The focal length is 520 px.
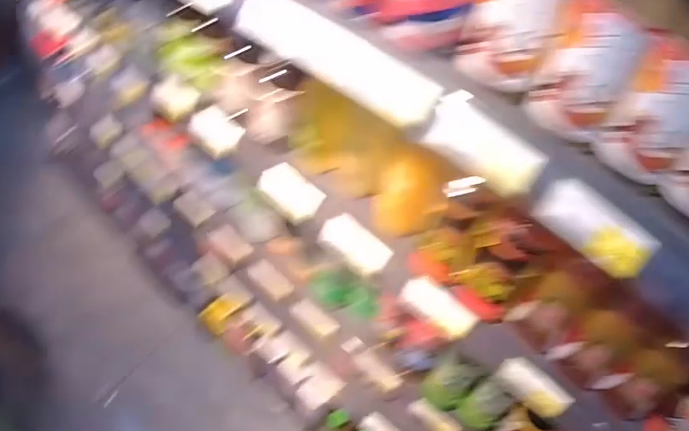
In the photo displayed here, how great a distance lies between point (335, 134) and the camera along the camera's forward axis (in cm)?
63.0

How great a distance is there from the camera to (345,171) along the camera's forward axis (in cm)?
64.9

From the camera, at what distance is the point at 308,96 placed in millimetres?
619

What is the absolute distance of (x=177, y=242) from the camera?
1495 mm

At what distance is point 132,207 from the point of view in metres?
1.598

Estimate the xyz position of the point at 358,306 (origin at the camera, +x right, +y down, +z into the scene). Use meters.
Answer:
(0.021, 0.145, 0.818)

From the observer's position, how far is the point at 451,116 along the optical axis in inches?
16.59

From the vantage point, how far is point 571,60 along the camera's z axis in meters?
0.343

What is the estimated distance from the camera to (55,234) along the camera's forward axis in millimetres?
1722

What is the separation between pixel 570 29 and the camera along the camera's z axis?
0.331m
